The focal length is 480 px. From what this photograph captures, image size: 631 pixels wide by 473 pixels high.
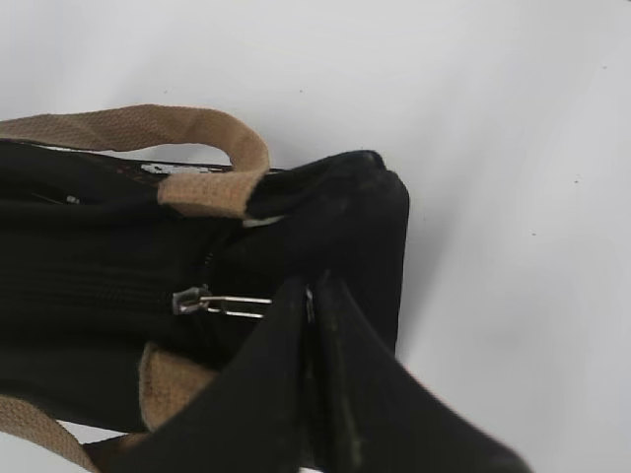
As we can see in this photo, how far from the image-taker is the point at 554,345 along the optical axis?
0.276m

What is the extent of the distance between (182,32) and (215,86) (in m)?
0.047

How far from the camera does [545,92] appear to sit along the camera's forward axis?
0.292 meters

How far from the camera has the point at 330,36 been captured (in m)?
0.318

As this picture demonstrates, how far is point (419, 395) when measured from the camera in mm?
72

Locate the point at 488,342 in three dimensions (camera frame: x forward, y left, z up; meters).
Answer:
(0.281, -0.099, -0.072)

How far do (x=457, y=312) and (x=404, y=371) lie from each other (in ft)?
0.720

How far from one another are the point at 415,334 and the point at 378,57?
0.175 metres

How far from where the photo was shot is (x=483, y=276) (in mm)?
286

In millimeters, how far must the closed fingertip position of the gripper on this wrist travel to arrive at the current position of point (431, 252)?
185

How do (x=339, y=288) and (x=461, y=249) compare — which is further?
(x=461, y=249)

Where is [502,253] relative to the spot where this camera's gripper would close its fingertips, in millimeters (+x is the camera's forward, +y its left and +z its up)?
(164, -110, 5)

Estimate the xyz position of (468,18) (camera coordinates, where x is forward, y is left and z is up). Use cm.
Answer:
(30.5, -9.4, 12.5)

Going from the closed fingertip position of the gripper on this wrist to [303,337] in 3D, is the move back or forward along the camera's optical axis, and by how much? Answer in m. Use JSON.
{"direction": "back", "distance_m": 0.024}

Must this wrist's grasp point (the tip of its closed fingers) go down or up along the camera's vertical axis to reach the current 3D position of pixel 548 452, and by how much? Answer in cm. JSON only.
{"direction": "down", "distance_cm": 10.4}

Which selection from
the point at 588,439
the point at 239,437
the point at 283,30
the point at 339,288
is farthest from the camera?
the point at 283,30

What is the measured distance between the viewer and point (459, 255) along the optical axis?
28.9 cm

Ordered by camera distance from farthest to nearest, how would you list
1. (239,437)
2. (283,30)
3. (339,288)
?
1. (283,30)
2. (339,288)
3. (239,437)

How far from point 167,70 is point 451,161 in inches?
7.91

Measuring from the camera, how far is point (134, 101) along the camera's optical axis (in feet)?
1.104

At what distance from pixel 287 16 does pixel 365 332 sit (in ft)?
0.928

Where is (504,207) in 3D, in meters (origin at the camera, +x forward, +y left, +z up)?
(0.288, -0.111, 0.007)

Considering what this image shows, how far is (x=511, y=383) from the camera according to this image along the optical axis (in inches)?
10.90

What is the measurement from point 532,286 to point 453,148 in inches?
3.68

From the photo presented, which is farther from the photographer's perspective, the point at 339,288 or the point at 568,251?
the point at 568,251

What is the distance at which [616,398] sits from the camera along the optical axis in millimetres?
267

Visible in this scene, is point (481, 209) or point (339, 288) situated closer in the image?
point (339, 288)
